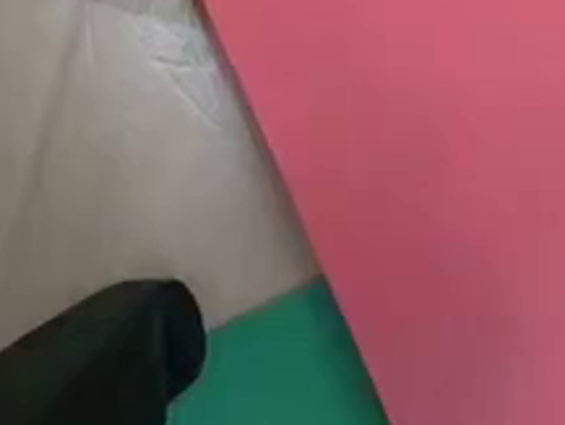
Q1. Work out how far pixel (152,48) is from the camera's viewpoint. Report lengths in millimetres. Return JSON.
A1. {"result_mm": 97}

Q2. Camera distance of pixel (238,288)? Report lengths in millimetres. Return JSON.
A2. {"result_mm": 108}

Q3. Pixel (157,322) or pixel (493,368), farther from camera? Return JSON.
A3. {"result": "pixel (493,368)"}

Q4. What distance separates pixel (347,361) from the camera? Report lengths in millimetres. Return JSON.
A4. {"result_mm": 113}

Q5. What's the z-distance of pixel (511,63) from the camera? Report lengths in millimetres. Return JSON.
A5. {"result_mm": 109}

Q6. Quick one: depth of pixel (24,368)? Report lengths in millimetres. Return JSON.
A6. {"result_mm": 74}

